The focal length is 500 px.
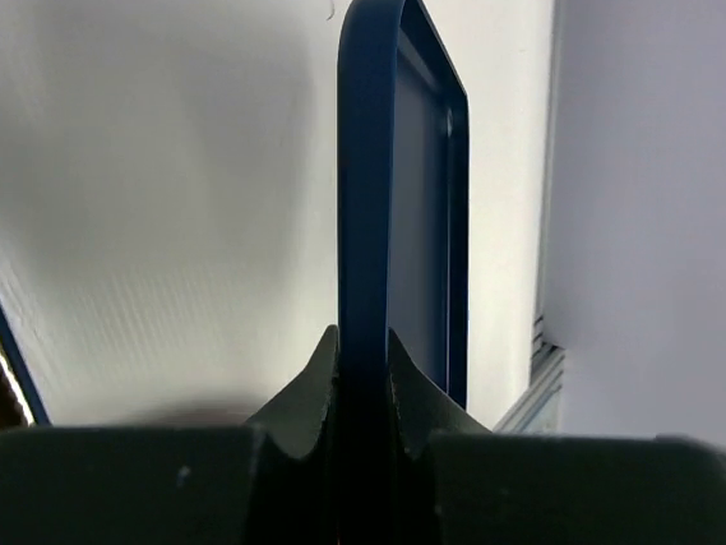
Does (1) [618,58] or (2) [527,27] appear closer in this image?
(2) [527,27]

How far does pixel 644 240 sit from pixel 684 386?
0.210 metres

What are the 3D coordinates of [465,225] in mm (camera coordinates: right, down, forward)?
(57, -26, 277)

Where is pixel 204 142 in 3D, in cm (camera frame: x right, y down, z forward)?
(-8.0, -6.6, 25.3)

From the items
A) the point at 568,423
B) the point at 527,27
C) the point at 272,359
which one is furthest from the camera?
the point at 568,423

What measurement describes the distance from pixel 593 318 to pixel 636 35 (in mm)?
366

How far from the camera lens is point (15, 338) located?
213 mm

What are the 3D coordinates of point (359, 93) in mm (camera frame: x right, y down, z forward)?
(-1, -39, 108)

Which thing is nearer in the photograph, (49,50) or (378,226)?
(378,226)

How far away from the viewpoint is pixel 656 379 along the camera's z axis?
0.673 metres

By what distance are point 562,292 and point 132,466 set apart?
74.8 centimetres

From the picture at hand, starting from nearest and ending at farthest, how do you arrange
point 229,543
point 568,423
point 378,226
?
point 229,543, point 378,226, point 568,423

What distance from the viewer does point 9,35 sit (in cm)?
18.6

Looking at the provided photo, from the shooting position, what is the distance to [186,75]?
0.781 ft

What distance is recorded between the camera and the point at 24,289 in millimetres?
211

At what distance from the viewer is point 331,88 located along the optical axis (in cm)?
30.4

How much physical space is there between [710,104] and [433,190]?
1.408ft

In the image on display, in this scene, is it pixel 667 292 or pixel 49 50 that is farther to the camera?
pixel 667 292

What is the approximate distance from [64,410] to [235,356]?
94 mm

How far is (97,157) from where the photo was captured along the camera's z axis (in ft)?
0.718

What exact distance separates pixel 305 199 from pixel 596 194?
0.451m

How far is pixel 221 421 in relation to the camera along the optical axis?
308 millimetres

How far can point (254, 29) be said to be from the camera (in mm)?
257
